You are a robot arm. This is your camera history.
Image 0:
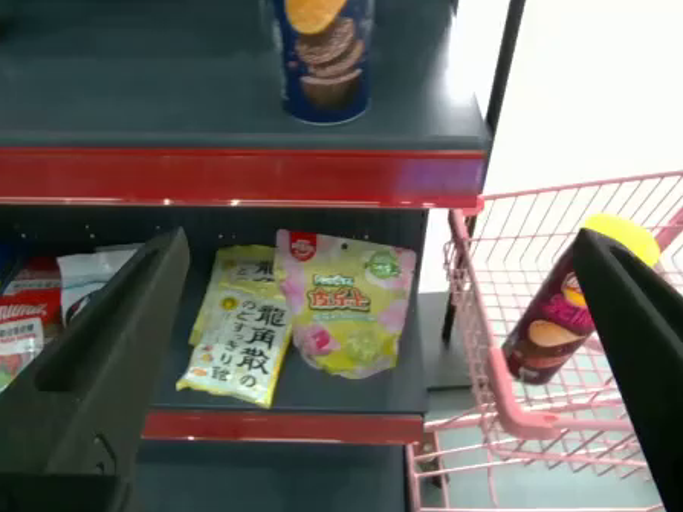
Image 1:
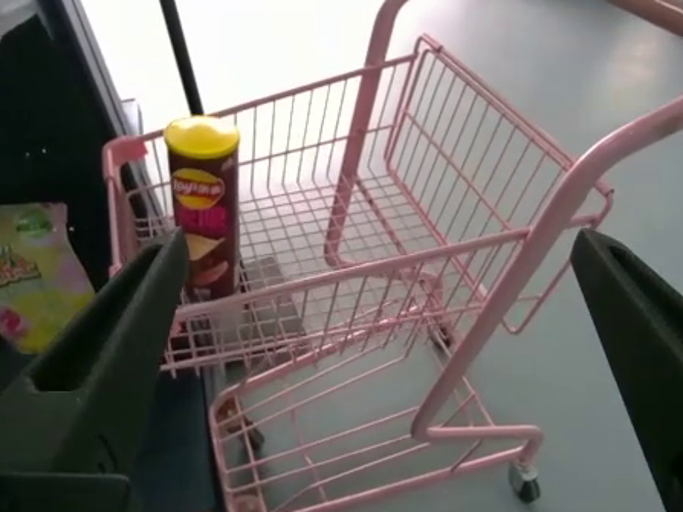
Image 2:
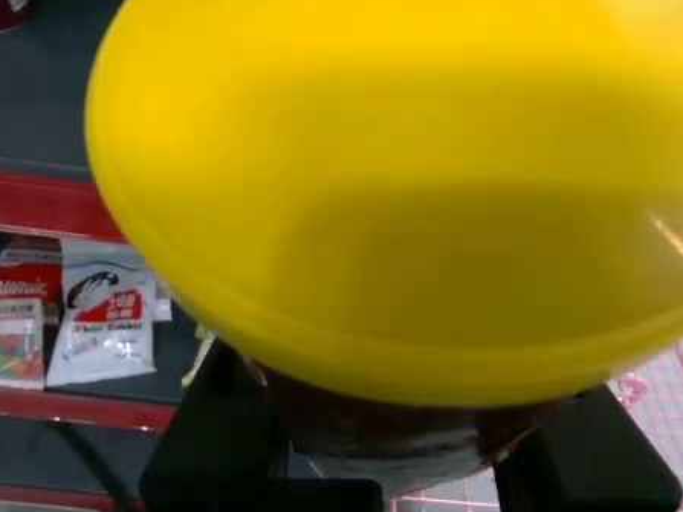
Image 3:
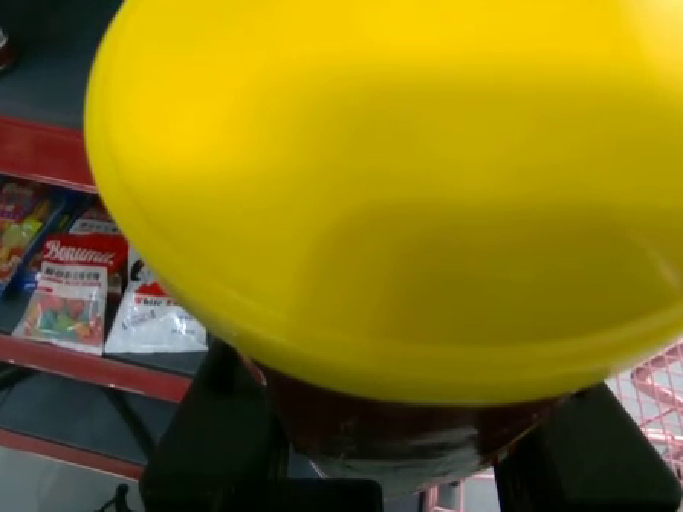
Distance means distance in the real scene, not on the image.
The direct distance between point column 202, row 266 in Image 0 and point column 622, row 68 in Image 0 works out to 235.8 cm.
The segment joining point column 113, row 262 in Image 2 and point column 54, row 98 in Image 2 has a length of 37.1 cm.
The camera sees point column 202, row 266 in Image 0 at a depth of 81.2 cm.
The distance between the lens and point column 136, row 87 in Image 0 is 41.6 cm.
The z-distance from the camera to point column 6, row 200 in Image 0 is 37.3 cm.
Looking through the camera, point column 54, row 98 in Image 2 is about 37.4 cm away.
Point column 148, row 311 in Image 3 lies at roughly 68.6 cm from the camera.
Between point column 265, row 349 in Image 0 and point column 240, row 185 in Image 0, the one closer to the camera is point column 240, row 185 in Image 0.
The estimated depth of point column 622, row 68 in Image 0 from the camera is 239.0 cm.
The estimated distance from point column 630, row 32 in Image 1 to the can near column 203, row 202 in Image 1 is 283.5 cm.
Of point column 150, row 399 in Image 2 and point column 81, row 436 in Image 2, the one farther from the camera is point column 81, row 436 in Image 2.
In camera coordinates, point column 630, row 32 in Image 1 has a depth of 259.9 cm.
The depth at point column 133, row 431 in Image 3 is 99.6 cm.
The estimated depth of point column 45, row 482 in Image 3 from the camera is 102.5 cm.
